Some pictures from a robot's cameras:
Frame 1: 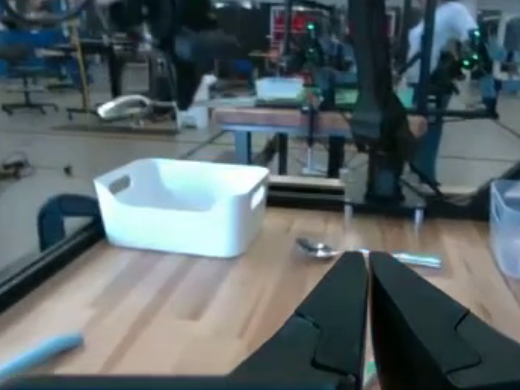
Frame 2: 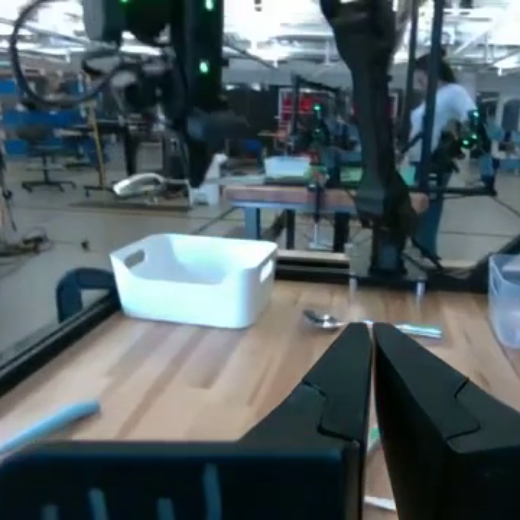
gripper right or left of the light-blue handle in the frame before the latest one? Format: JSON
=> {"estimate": "right"}
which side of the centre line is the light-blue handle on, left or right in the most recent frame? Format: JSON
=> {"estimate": "left"}
